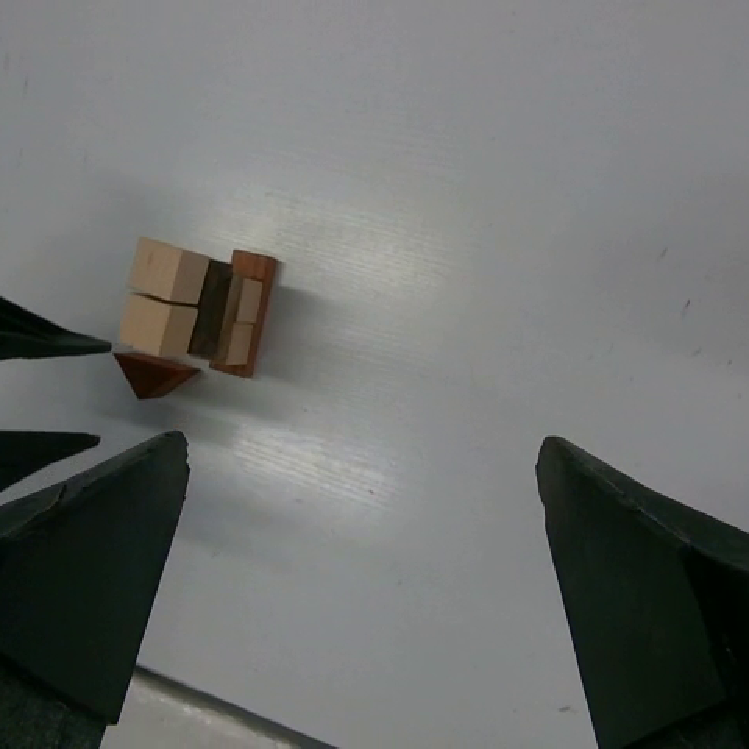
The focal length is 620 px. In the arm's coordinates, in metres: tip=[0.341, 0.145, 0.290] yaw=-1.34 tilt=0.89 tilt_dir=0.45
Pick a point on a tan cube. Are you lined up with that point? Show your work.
Tan cube: at (156, 328)
Spot straight below the gripper: (482, 393)
Gap right in the picture ~ -0.167 m
Gap up in the picture ~ 0.039 m
Picture right, in the arm's axes = (cos(yaw), sin(yaw)) = (cos(-1.34), sin(-1.34)) = (0.229, -0.973)
Picture up, in the arm's axes = (-sin(yaw), cos(yaw)) = (0.973, 0.229)
Move = gap right * picture right + gap up * picture up = -0.167 * (0.229, -0.973) + 0.039 * (0.973, 0.229) = (0.000, 0.171) m
Goal = tip + move = (0.341, 0.145) + (0.000, 0.171) = (0.341, 0.316) m
Distance to move = sqrt(0.000**2 + 0.171**2) = 0.171 m
Lined up (within 0.02 m)? 0.171 >= 0.02, so no
